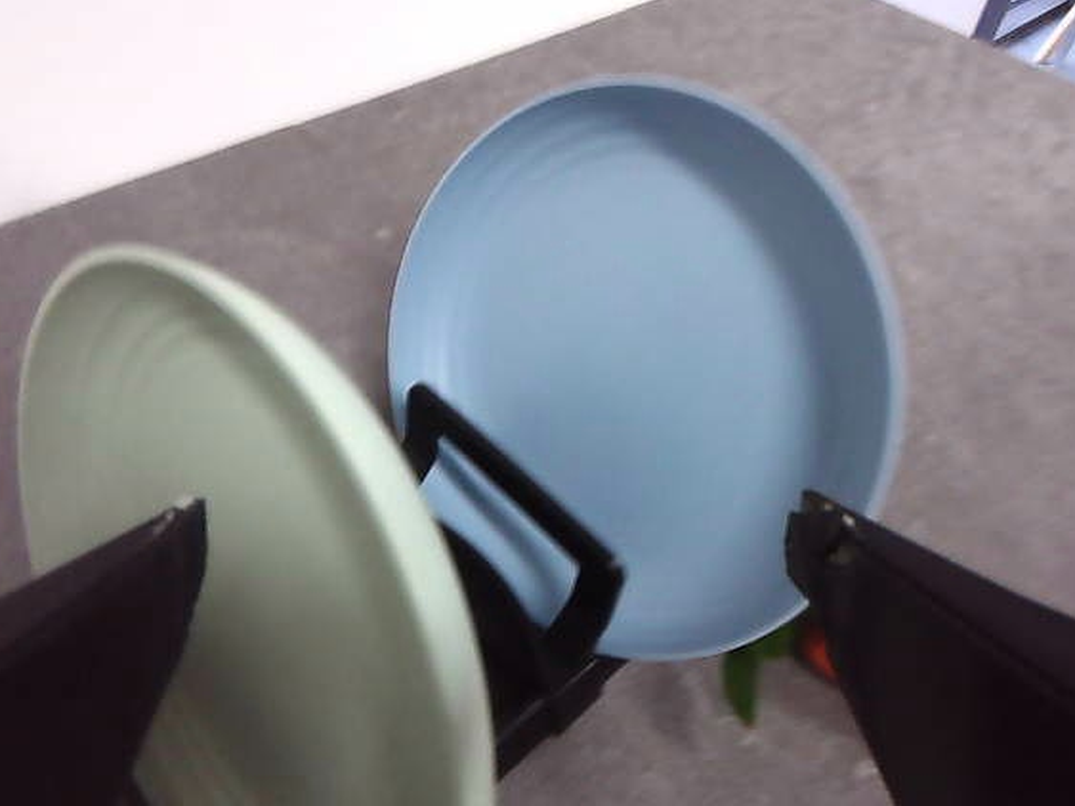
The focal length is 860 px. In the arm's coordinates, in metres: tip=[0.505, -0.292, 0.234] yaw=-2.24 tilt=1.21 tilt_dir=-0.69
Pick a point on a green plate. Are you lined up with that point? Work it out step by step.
Green plate: at (329, 682)
Spot straight below the gripper: (486, 749)
Error right in the picture ≈ -0.039 m
Error up in the picture ≈ 0.023 m
Picture right, in the arm's axes = (cos(yaw), sin(yaw)) = (cos(-2.24), sin(-2.24)) = (-0.620, -0.784)
Picture up, in the arm's axes = (-sin(yaw), cos(yaw)) = (0.784, -0.620)
Move = error right · picture right + error up · picture up = -0.039 · (-0.620, -0.784) + 0.023 · (0.784, -0.620) = (0.042, 0.016) m
New position = tip + move = (0.505, -0.292) + (0.042, 0.016) = (0.547, -0.276) m
Distance to move = √(0.042² + 0.016²) = 0.045 m
Lined up (within 0.02 m)? 0.045 ≥ 0.02, so no
